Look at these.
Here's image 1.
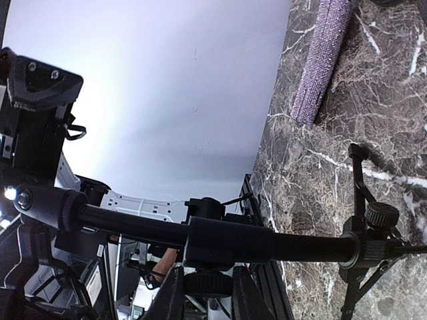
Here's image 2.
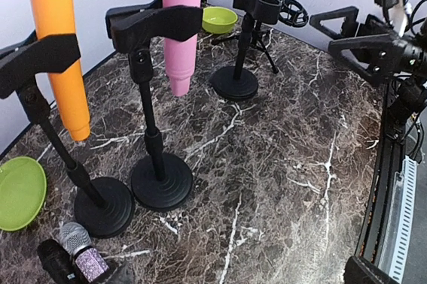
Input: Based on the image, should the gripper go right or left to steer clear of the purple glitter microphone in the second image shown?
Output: right
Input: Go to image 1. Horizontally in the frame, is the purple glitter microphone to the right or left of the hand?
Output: right
